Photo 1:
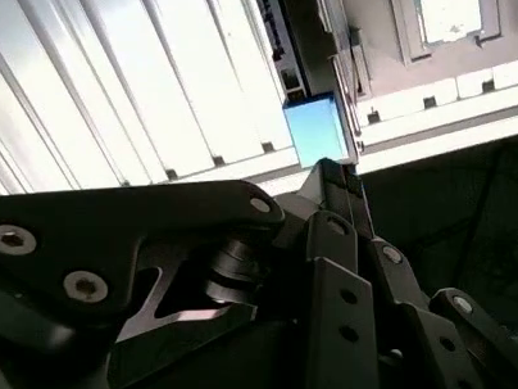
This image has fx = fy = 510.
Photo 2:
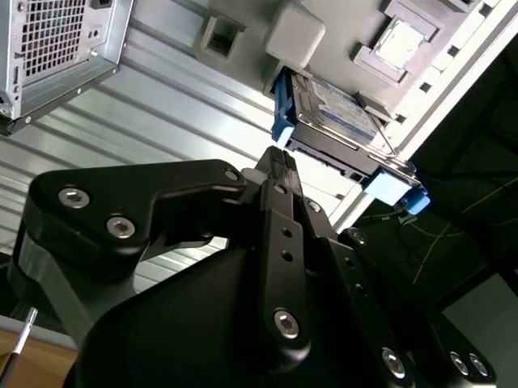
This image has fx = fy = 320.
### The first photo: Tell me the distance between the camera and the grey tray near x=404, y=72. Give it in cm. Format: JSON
{"answer_cm": 33.4}

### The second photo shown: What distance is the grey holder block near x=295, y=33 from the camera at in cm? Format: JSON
{"answer_cm": 18.3}

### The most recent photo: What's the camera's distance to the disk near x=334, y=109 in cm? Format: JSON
{"answer_cm": 25.5}

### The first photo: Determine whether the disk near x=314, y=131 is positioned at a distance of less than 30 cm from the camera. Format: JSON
{"answer": true}

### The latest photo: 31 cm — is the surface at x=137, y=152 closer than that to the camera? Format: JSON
{"answer": false}

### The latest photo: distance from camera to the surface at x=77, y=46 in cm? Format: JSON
{"answer_cm": 26.3}

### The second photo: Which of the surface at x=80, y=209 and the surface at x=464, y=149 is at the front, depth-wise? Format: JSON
{"answer": "surface at x=80, y=209"}

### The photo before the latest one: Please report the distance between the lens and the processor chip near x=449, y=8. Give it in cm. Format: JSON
{"answer_cm": 30.1}

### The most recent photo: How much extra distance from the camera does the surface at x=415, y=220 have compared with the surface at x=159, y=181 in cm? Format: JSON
{"answer_cm": 136.2}

